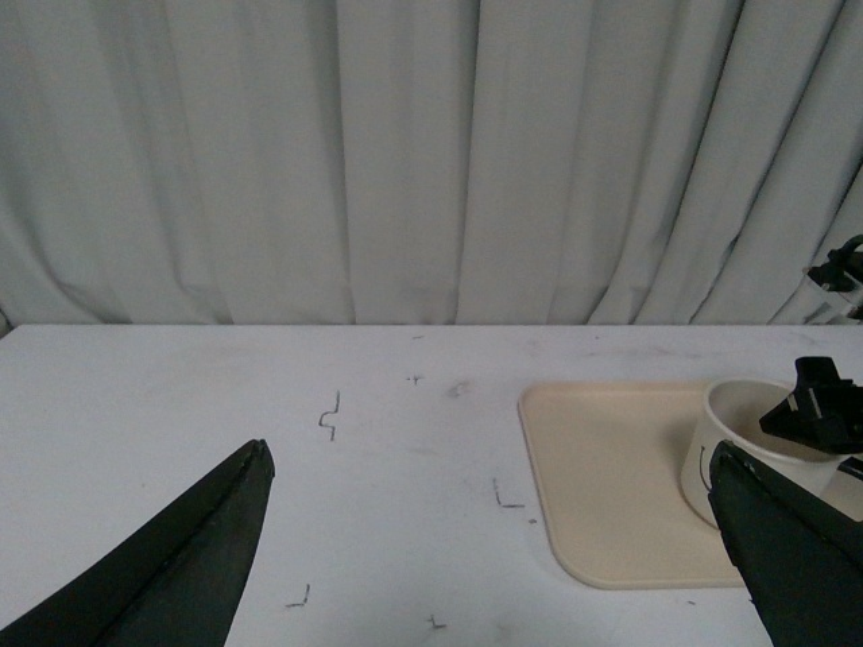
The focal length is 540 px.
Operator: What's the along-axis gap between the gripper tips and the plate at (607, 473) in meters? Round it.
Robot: approx. 0.25 m
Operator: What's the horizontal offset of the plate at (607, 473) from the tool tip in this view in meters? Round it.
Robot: right by 0.14 m
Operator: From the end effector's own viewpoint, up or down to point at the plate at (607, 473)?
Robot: down
